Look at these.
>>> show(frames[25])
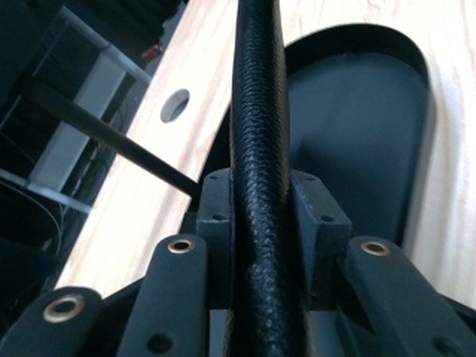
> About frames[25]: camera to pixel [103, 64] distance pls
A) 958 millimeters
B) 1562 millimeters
B)
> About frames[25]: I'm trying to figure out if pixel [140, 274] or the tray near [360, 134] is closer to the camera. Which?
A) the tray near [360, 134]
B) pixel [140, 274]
A)
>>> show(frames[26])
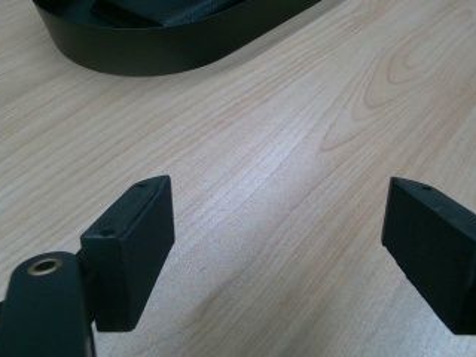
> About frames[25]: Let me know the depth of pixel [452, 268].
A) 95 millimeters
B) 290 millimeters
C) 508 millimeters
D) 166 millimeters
D)
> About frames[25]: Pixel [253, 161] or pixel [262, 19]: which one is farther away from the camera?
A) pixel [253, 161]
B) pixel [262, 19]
B)
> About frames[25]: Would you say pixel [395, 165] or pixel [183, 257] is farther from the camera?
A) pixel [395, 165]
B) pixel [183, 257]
A)
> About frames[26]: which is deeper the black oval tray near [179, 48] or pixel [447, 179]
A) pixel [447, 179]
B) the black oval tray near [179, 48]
B)
